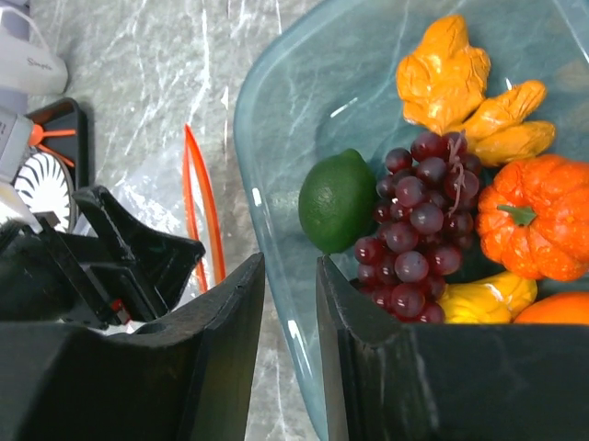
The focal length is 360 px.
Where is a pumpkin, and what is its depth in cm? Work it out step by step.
Pixel: (532, 220)
Edges: (532, 158), (532, 278)
Span in the image = 278 - 158 = 120 px
Real span ≈ 7.6 cm
Distance from the camera = focal length · real span / span in the image = 360 · 7.6 / 120 = 22.8 cm
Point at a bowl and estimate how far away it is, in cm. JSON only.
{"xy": [317, 96], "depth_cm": 36.5}
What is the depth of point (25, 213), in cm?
21.4
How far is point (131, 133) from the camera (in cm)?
51.8
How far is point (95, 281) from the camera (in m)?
0.241
